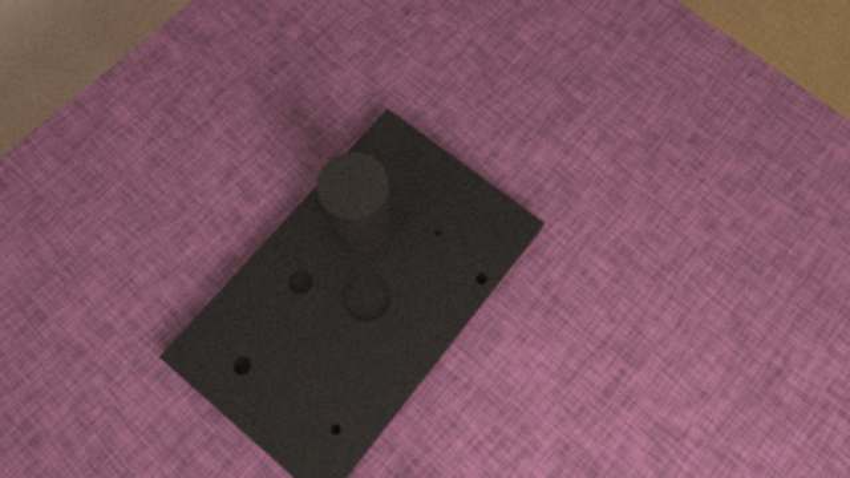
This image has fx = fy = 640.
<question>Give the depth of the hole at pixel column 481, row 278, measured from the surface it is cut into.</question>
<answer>0.9 centimeters</answer>
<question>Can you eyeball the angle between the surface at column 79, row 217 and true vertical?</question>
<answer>90°</answer>
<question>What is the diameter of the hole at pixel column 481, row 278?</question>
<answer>0.7 centimeters</answer>
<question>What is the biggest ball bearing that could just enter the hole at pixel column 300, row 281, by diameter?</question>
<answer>1.4 centimeters</answer>
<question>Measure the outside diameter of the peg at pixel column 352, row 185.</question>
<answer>3.5 centimeters</answer>
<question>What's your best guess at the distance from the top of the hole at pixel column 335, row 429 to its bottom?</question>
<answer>0.9 centimeters</answer>
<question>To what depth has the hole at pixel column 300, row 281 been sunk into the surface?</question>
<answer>0.5 centimeters</answer>
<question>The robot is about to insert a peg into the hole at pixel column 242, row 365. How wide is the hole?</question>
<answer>1.0 centimeters</answer>
